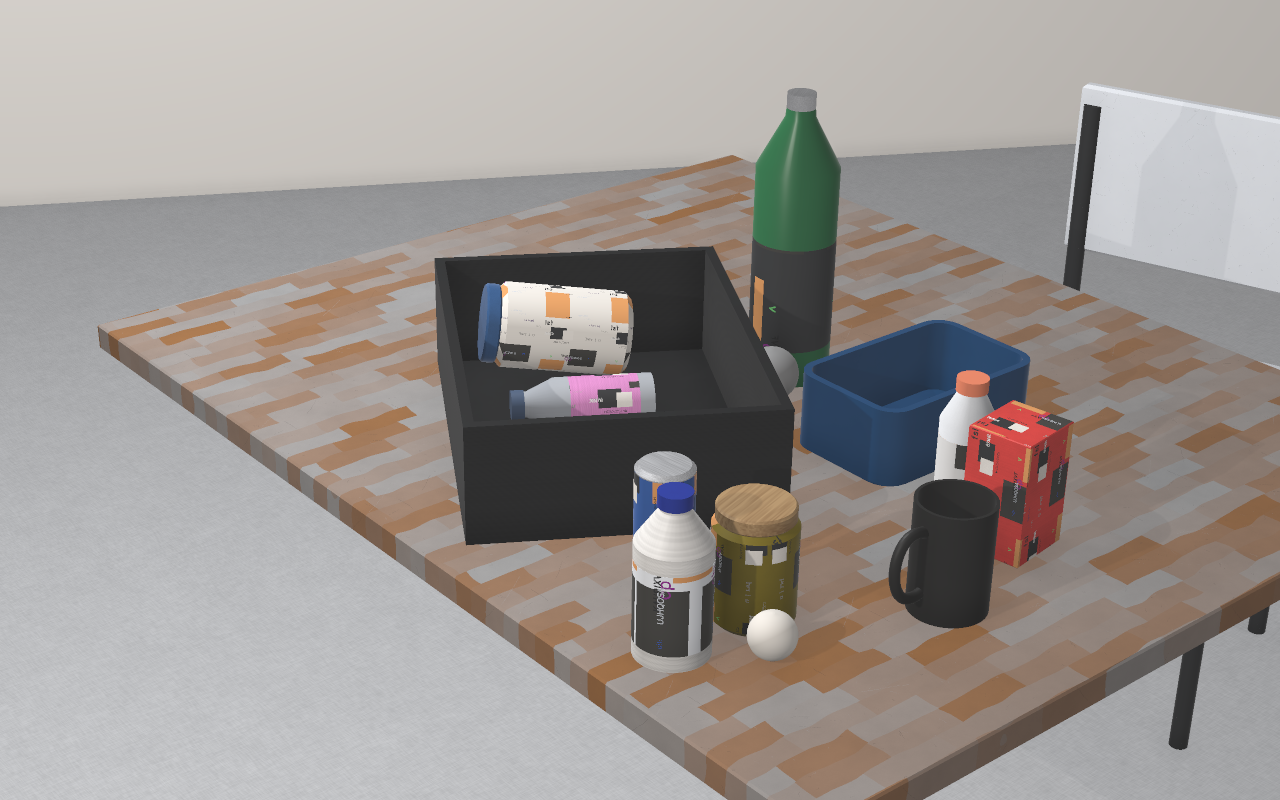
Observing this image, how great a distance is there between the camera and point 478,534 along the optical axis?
6.012 ft

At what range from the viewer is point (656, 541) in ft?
5.297

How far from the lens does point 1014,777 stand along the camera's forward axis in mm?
2930

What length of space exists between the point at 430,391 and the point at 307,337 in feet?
0.654

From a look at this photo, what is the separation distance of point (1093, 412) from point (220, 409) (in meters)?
0.904

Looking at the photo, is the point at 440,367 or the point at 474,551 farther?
the point at 440,367

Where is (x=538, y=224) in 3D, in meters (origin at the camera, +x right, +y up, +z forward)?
(-0.129, 0.223, 2.562)

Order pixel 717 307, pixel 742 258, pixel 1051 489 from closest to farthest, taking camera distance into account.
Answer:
pixel 1051 489 → pixel 717 307 → pixel 742 258

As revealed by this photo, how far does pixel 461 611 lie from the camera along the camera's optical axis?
3.311 metres

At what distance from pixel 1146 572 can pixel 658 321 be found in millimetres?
629

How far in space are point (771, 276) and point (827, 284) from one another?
0.061 m

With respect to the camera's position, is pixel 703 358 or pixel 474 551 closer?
pixel 474 551

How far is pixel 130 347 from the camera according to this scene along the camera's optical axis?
221.0cm

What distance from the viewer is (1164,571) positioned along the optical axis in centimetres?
181.3

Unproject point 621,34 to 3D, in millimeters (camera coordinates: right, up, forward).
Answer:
(-47, 921, 5091)

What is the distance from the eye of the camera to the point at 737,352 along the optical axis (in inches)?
79.69

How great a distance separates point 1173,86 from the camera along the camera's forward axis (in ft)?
18.014

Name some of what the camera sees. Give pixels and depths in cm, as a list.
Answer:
- ball (772, 635): 164.8 cm
- jar (555, 328): 200.5 cm
